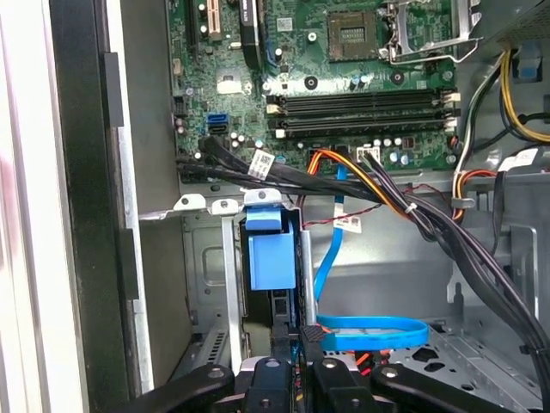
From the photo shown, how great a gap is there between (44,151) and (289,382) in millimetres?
132

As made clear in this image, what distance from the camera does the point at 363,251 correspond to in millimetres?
319

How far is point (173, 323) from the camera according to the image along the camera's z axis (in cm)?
25.3

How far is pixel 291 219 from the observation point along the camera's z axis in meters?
0.170

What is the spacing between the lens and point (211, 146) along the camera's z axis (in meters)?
0.252

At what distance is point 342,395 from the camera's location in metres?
0.088

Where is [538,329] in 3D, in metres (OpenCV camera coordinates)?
(0.147, 0.066, 0.187)

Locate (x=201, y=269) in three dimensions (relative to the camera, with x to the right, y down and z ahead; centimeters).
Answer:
(-6.6, 5.5, 31.5)

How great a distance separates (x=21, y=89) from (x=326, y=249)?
252mm

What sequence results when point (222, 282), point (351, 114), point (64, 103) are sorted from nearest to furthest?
point (64, 103)
point (351, 114)
point (222, 282)

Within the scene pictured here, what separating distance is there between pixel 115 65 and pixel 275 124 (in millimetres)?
156

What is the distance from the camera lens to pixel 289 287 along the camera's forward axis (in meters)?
0.162

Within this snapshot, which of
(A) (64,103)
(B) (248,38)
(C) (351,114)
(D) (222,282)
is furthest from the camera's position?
(D) (222,282)

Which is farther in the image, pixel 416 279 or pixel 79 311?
pixel 416 279

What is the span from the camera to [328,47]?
11.51 inches

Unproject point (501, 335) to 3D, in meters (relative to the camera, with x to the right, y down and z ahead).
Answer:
(0.175, 0.096, 0.258)

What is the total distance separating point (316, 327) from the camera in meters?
0.162

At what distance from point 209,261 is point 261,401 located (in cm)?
23.3

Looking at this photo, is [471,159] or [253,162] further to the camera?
[471,159]

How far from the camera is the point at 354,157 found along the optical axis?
280 millimetres

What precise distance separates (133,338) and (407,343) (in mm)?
132

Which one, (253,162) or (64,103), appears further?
(253,162)

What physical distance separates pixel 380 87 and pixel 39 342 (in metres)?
0.294
